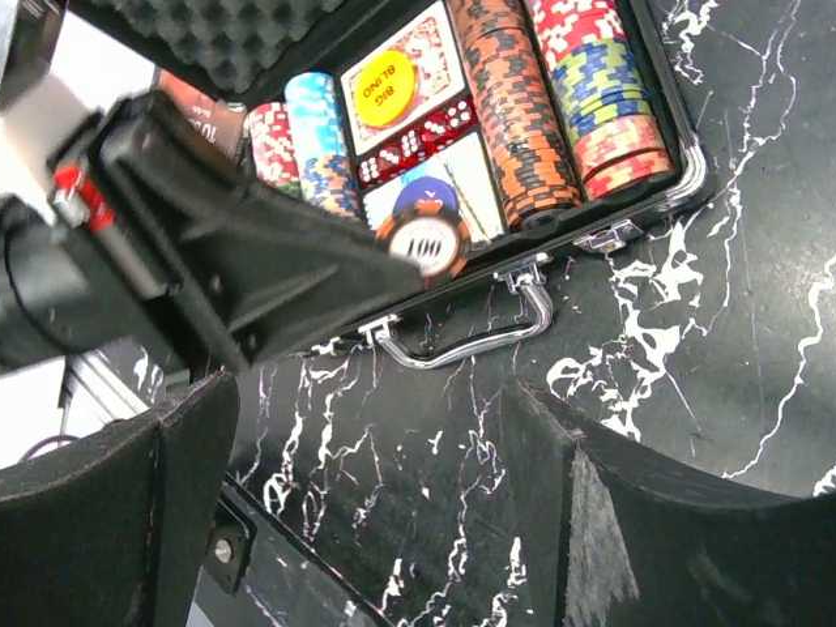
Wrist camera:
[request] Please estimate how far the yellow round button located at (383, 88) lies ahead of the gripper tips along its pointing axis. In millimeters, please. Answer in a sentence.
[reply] Projected onto the approach axis, the distance from the fingertips to the yellow round button located at (383, 88) comes to 268 mm.
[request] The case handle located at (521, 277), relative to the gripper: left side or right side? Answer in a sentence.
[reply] The lateral correction needed for the case handle located at (521, 277) is to the right.
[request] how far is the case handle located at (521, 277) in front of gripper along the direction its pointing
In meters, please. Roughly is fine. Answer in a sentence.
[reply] Looking down the gripper's axis, the fingertips are behind the case handle located at (521, 277) by 0.13 m.
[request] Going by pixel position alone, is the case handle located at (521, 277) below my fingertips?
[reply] No.
